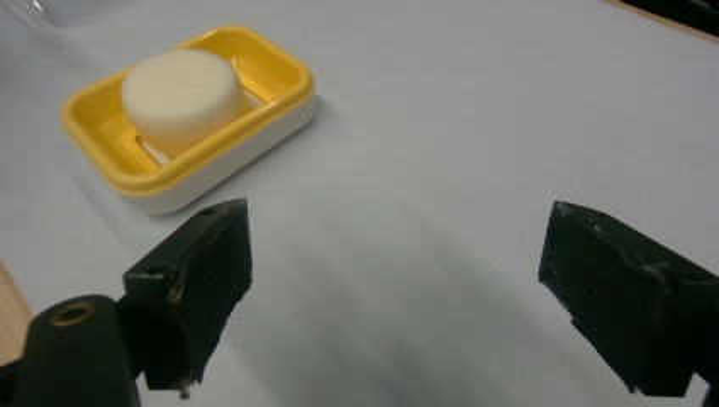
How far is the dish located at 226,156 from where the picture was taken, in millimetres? 204 millimetres
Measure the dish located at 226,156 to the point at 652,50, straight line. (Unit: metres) 0.370 metres
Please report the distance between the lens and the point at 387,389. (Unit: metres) 0.164 metres
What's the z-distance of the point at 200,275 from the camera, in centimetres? 6.8 centimetres
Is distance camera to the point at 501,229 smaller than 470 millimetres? yes
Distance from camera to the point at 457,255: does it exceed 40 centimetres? no
